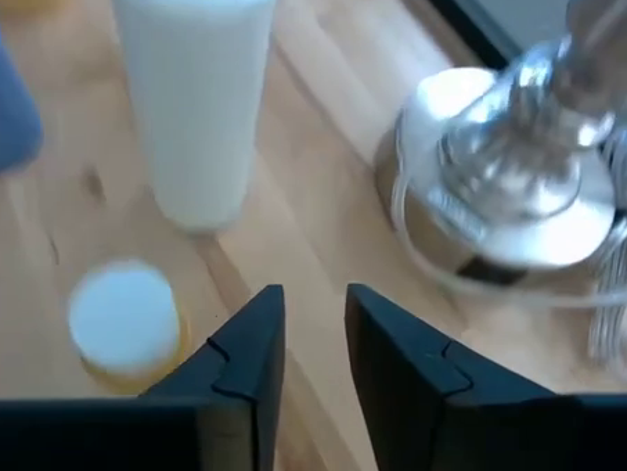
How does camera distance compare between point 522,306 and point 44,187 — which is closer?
point 44,187

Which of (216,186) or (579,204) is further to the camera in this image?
(579,204)

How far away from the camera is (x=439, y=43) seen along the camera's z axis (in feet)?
1.097

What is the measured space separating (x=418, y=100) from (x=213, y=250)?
139 mm

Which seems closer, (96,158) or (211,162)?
(211,162)

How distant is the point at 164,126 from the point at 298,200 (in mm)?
105

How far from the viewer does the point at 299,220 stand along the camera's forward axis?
9.74 inches

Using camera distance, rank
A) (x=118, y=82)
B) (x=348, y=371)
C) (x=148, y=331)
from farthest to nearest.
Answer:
(x=118, y=82) > (x=348, y=371) > (x=148, y=331)

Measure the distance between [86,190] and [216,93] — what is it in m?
0.124

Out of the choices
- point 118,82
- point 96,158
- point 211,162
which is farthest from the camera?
point 118,82

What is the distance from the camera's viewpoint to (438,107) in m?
0.253

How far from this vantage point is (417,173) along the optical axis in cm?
23.4

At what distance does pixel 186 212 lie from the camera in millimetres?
215

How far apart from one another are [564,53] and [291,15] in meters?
0.192

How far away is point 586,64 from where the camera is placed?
0.178 meters

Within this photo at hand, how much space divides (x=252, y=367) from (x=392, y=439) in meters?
0.030

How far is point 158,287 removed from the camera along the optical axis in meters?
0.117

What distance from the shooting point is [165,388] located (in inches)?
2.34

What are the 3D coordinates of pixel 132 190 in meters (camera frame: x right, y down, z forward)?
(-0.097, -0.024, 0.234)

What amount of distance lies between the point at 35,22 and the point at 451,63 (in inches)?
11.05

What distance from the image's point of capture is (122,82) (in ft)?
0.865

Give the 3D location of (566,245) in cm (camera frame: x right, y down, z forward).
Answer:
(12.5, 0.5, 23.1)

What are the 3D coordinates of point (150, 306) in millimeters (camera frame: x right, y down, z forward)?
(-42, 18, 114)
